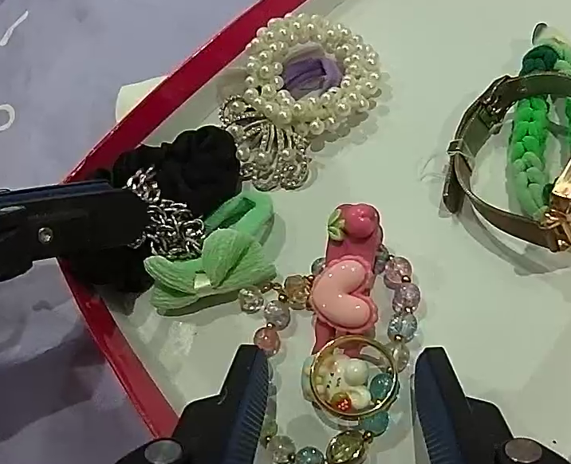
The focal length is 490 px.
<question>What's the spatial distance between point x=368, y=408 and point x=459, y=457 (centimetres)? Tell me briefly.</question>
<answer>~4.6 cm</answer>
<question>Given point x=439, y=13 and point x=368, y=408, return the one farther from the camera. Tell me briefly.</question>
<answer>Point x=439, y=13.</answer>
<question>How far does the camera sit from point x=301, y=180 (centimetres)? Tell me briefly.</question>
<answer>18.2 cm or so.</answer>
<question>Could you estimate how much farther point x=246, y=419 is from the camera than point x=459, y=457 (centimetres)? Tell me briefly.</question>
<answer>2.3 cm more distance.</answer>
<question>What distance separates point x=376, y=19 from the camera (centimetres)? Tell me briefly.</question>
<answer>21.7 cm.</answer>
